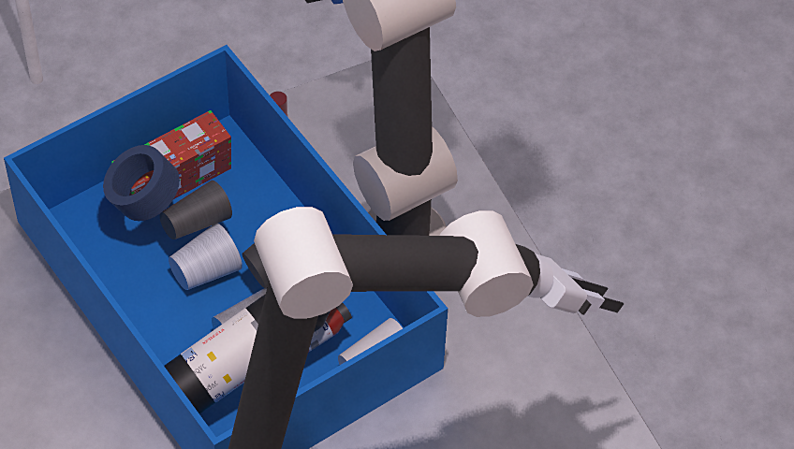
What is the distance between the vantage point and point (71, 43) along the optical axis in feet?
15.315

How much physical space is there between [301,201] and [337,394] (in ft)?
1.413

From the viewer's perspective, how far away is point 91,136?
3.249 m

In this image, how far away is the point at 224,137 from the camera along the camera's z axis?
3.294 metres

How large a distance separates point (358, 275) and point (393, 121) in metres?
0.570

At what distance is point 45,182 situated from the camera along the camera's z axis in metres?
3.264

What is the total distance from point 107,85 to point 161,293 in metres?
1.455

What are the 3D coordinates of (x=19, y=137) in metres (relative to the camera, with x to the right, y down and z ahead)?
(-0.817, -0.189, 4.516)

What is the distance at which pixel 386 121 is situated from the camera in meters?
2.998

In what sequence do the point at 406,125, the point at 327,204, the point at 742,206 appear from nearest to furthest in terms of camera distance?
1. the point at 406,125
2. the point at 327,204
3. the point at 742,206

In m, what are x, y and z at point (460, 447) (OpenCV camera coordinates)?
(0.094, 0.331, 3.094)

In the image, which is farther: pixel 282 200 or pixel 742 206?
pixel 742 206

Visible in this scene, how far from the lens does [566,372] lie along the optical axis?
3.172m

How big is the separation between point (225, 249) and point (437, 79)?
152.2cm

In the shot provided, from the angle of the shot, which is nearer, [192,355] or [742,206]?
[192,355]

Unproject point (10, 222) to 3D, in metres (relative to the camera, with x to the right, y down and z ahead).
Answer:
(-0.612, -0.004, 3.308)

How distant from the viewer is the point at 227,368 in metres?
3.007

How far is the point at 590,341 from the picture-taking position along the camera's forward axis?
3.204 metres

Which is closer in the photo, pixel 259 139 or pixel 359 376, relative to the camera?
pixel 359 376

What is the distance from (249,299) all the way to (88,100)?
5.067ft

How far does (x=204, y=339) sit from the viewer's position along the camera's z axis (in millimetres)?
3034

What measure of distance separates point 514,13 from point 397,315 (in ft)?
5.517

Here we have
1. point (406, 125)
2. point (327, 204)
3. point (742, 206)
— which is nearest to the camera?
point (406, 125)
